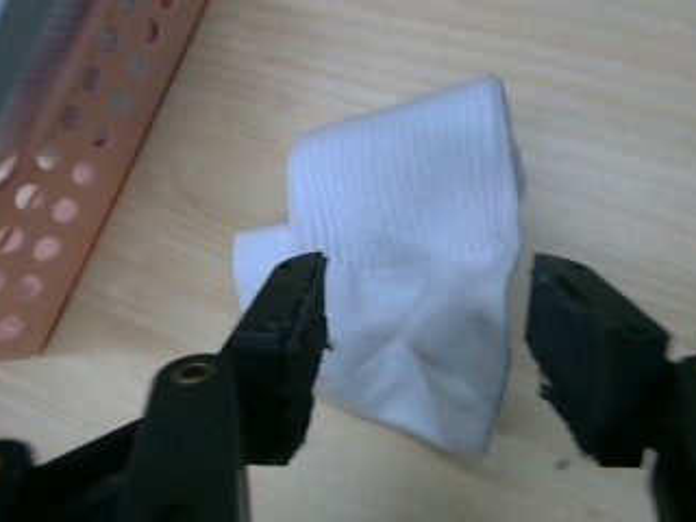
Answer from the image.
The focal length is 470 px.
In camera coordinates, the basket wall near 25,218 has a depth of 16 centimeters.
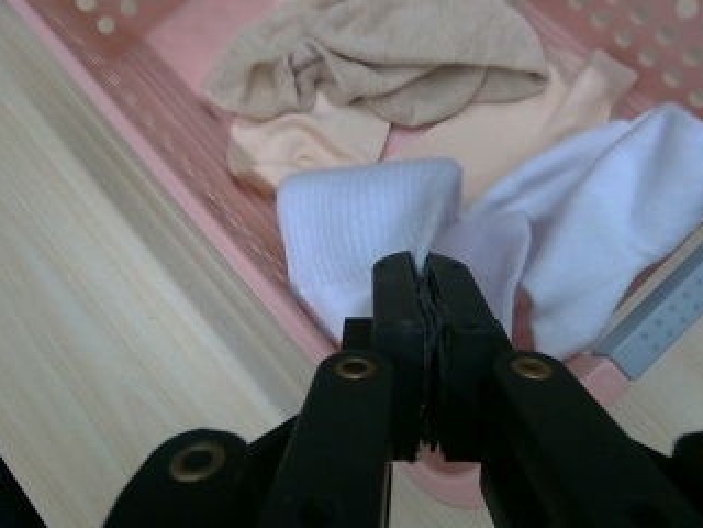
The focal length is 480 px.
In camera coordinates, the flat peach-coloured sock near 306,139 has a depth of 24 centimeters.
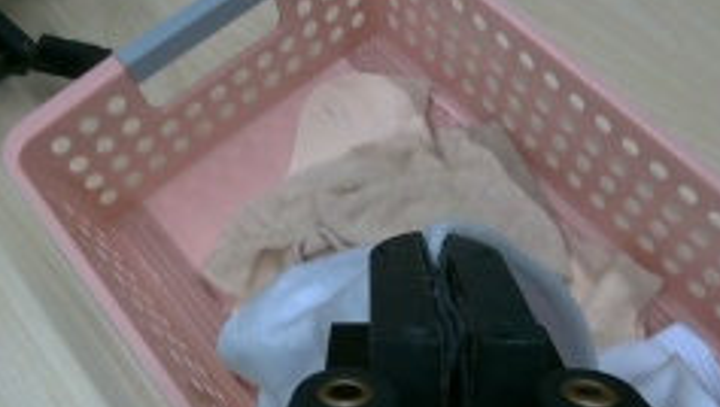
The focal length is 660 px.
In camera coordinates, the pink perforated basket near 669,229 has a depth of 28 centimeters.
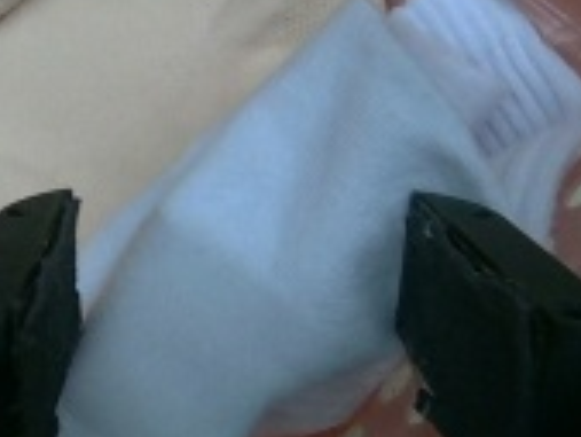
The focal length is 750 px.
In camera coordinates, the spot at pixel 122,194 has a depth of 16 centimeters.
